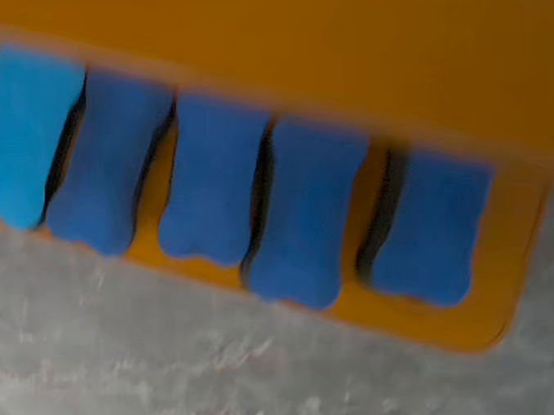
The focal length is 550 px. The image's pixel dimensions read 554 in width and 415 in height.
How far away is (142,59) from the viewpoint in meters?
0.111

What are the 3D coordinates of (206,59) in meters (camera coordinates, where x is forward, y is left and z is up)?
(0.114, 0.015, 0.027)

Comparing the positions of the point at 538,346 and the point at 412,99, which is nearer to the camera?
the point at 412,99

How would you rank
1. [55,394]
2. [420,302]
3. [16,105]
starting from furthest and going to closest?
[420,302], [55,394], [16,105]

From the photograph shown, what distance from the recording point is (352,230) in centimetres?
25.7

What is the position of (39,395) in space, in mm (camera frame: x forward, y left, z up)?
(231, 108, -81)

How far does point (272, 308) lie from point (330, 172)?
6.3 cm

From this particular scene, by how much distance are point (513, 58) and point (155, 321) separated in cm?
16.9

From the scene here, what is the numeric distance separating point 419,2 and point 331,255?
0.396ft

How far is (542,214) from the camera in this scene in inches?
11.00

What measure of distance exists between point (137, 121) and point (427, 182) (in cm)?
11.4

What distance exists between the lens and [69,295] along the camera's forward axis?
238mm

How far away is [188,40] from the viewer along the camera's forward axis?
113 mm

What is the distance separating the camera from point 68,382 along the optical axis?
23.4cm

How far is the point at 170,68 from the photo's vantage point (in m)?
0.113

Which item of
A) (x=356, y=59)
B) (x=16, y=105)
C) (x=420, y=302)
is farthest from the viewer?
(x=420, y=302)

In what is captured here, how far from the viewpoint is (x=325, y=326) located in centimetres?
26.1

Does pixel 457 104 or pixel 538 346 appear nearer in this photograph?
pixel 457 104

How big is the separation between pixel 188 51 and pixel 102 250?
4.83 inches

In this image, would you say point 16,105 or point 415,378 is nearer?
point 16,105

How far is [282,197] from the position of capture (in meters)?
0.230

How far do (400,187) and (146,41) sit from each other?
0.495 feet

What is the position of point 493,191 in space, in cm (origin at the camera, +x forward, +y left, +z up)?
(27.3, -8.5, 0.4)
